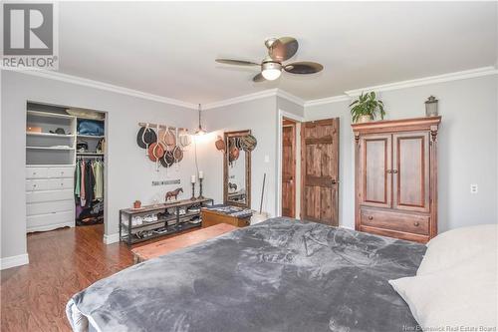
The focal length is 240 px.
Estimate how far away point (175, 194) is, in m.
4.50
